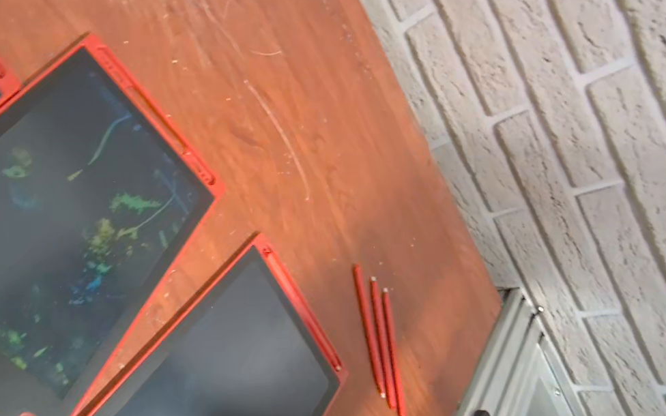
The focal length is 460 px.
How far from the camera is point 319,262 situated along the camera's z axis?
420mm

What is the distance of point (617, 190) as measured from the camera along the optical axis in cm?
61.9

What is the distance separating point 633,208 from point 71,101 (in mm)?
596

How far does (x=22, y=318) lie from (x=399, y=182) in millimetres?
428

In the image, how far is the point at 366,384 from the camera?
1.403 feet

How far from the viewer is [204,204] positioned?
0.335 m

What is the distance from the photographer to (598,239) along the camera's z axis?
2.128 feet

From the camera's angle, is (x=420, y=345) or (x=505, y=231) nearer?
(x=420, y=345)

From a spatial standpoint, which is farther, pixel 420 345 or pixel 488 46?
pixel 488 46

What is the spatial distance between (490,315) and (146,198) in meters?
0.493

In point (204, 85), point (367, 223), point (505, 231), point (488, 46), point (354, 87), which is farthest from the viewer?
point (505, 231)

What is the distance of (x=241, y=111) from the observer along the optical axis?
1.297ft

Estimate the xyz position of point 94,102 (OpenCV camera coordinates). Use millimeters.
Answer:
(-159, -68, 284)

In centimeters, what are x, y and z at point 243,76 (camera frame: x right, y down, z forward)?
(-8.1, -10.8, 40.7)

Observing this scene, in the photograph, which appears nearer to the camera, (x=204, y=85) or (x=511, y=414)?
(x=204, y=85)

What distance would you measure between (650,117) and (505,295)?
25.2cm

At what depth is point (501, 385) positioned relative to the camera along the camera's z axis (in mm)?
612

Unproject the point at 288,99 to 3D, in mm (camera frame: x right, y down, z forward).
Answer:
(-46, -95, 449)

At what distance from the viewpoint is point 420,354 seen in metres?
0.507

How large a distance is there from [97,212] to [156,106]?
3.77 inches

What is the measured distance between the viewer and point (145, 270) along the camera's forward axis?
282mm

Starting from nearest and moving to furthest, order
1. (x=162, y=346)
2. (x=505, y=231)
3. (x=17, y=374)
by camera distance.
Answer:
1. (x=17, y=374)
2. (x=162, y=346)
3. (x=505, y=231)

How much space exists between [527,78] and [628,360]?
367 mm
